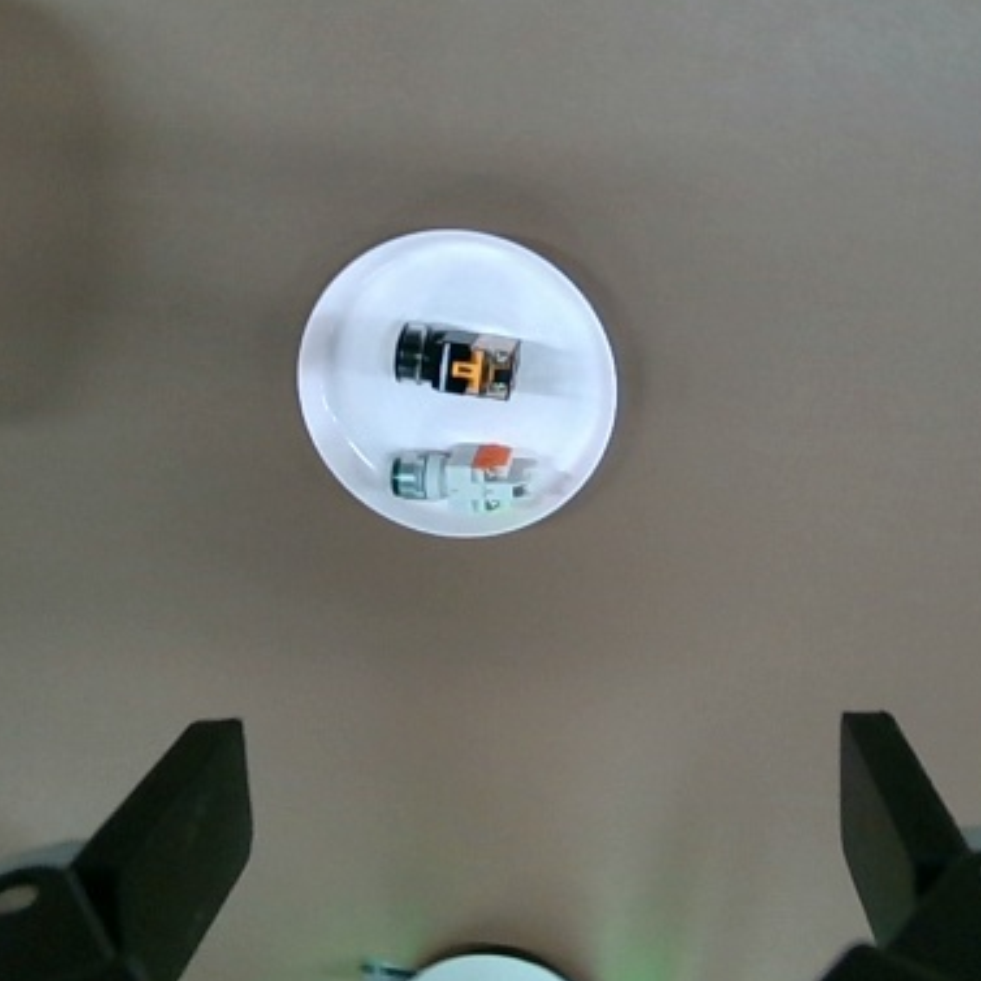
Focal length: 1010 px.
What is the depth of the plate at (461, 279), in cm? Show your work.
Physical size ≈ 18.5 cm
Edges: (297, 383), (615, 383)
Apparent size = 615 − 297 = 318 px
Depth = focal length × physical size ÷ apparent size = 1010 × 18.5 ÷ 318 = 58.8 cm
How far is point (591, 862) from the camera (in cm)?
68.1
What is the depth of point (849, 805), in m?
0.142
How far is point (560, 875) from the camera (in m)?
0.685
